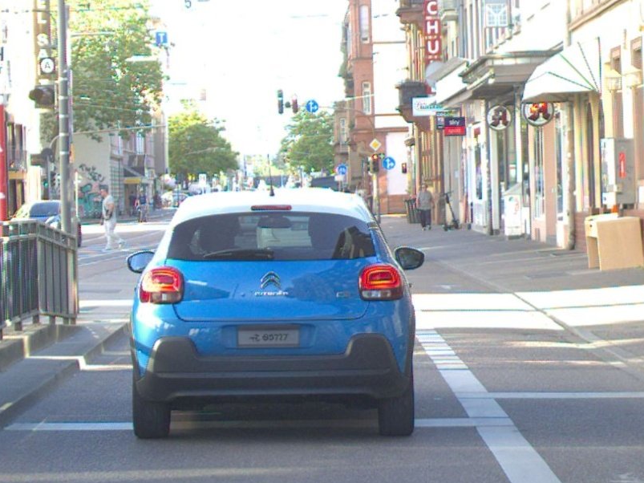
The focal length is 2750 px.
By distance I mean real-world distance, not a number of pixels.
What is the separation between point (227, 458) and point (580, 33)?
40.3 meters

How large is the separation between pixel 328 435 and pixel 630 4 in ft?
97.7

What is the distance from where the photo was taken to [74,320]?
24973 mm

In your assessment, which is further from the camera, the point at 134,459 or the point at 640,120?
the point at 640,120

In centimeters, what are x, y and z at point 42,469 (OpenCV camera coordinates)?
(-148, 120, 1461)

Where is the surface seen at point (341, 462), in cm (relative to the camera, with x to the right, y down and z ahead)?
(11, 118, 1484)

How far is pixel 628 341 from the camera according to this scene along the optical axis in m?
25.5

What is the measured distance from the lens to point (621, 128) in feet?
159

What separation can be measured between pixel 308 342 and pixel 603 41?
31774 mm

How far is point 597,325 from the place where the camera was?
28.4 metres

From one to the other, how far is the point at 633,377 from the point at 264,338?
6064mm

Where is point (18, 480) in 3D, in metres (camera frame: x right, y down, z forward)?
(-1.57, 1.22, 14.21)

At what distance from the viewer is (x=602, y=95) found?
167 ft

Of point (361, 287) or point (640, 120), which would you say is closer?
point (361, 287)

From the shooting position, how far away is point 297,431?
16.7 m

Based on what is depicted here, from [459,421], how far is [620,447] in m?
1.86

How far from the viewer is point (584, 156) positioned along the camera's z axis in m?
55.5

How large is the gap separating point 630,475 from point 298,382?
2.34 metres

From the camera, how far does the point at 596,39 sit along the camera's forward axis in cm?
4675

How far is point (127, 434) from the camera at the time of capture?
16.7 m
